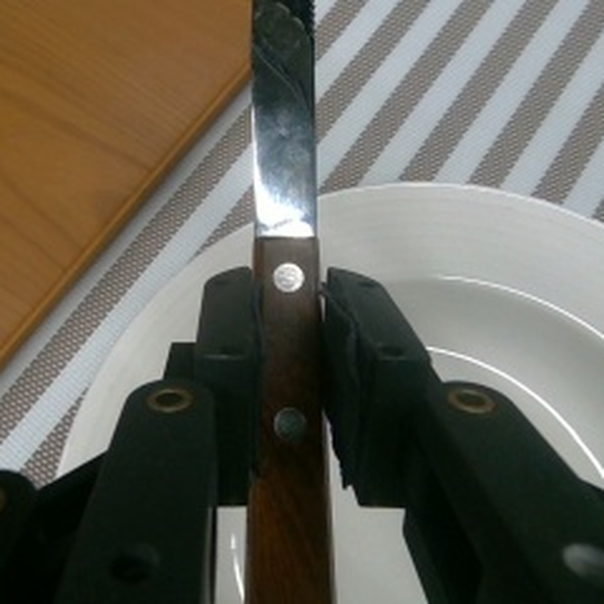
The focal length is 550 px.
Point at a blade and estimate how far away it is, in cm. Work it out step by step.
Pixel: (280, 44)
Endpoints: (252, 118), (313, 117)
Size in the image = sqrt((313 - 252)^2 + (118 - 117)^2) = 61 px
True size ≈ 1.2 cm
Distance from the camera = focal length * true size / size in the image = 550 * 1.2 / 61 = 10.8 cm
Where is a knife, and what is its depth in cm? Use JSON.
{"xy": [288, 522], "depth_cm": 9.1}
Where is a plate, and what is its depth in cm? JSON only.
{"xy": [554, 315], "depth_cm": 16.7}
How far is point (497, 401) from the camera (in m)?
0.073
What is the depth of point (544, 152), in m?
0.210
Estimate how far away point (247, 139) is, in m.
0.218
